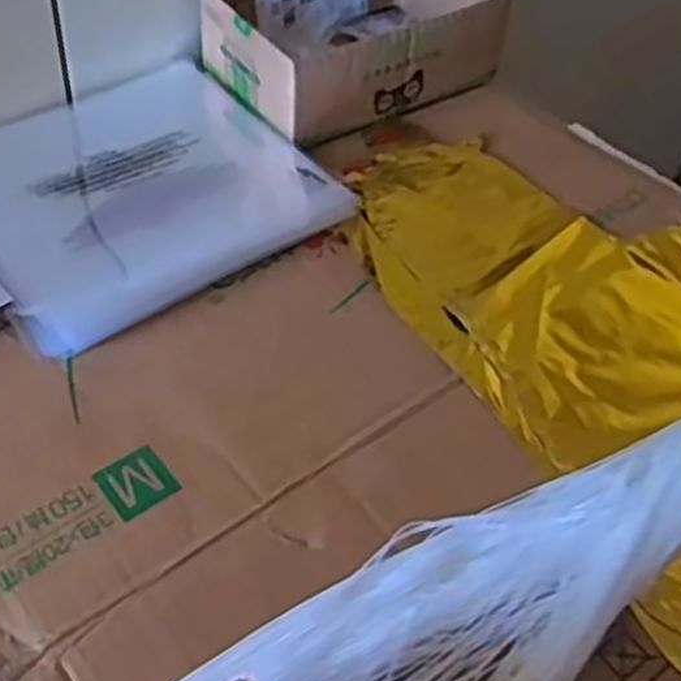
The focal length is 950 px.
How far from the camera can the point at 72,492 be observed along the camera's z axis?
46.0 centimetres

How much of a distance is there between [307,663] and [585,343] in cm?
24.7

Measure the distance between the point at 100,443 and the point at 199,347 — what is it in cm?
8.4

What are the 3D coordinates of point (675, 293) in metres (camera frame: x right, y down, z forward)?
(0.196, -0.028, 0.585)

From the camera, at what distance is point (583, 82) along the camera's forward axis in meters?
1.69

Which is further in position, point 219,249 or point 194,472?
point 219,249

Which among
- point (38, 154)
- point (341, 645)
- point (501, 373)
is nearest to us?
point (341, 645)

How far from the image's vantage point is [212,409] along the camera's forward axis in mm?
504

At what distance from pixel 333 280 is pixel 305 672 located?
241 millimetres

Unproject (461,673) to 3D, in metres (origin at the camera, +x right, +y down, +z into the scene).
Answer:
(0.052, 0.146, 0.426)

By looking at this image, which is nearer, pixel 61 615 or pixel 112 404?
pixel 61 615

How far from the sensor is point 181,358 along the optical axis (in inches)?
20.66

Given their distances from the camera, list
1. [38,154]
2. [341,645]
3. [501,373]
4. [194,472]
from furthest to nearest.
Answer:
[38,154] → [501,373] → [194,472] → [341,645]

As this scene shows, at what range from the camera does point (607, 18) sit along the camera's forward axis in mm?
1585

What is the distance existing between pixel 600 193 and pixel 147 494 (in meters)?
0.37

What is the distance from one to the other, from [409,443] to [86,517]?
0.17 m

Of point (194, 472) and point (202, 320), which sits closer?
point (194, 472)

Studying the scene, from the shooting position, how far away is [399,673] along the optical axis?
1.366 ft

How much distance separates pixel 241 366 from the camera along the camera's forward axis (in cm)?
52.3

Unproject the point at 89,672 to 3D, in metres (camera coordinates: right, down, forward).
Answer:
(-0.110, 0.144, 0.405)

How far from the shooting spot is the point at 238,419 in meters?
0.50

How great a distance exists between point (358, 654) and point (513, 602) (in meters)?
0.08

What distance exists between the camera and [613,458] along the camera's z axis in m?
0.49
